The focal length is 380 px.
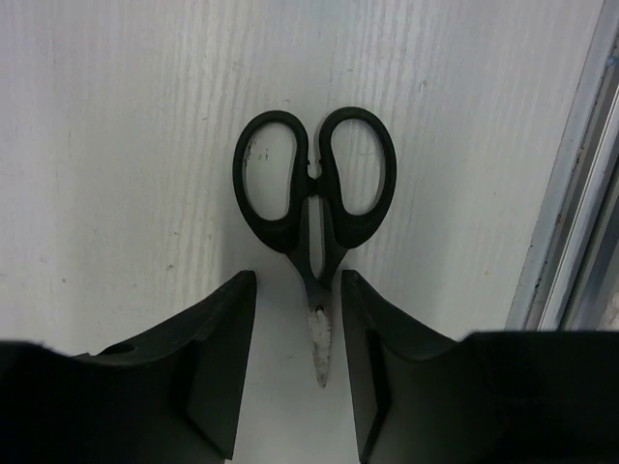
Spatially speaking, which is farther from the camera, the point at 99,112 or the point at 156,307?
the point at 156,307

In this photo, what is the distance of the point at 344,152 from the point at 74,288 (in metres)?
0.118

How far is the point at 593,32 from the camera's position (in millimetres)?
134

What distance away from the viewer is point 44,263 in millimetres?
144

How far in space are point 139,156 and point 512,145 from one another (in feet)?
0.458

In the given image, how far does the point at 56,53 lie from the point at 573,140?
18.9cm

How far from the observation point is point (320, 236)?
0.485 feet

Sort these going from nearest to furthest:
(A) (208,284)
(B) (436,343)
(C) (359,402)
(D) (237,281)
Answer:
(B) (436,343)
(C) (359,402)
(D) (237,281)
(A) (208,284)

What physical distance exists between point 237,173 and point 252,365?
0.273 ft

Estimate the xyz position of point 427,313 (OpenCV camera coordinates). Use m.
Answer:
(0.049, 0.033, 0.163)

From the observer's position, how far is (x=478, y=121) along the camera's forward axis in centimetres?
14.0

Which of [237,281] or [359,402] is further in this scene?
[237,281]

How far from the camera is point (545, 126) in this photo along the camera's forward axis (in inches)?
5.62

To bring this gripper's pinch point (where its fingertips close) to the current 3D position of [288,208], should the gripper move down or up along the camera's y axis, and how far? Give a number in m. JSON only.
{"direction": "up", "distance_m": 0.027}

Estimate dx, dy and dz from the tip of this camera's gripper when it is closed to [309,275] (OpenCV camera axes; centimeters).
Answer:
(0.5, -0.1, 0.1)

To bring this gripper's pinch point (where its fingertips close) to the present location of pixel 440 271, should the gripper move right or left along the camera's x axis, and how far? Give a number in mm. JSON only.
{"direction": "right", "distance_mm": 59}

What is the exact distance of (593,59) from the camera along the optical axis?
0.450 feet

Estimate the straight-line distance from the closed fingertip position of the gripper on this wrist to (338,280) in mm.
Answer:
17

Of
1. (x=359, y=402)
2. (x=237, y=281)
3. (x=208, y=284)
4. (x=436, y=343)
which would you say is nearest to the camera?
(x=436, y=343)

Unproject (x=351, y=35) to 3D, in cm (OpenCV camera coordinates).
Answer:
(1.4, -6.9, 12.9)

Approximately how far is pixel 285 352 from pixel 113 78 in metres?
0.123

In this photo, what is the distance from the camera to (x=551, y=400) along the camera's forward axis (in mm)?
31

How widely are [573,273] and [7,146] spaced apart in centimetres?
22.7

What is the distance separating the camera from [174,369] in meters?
0.062

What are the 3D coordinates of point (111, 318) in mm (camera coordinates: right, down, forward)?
(-82, 33, 153)

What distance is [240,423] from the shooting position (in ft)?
0.565
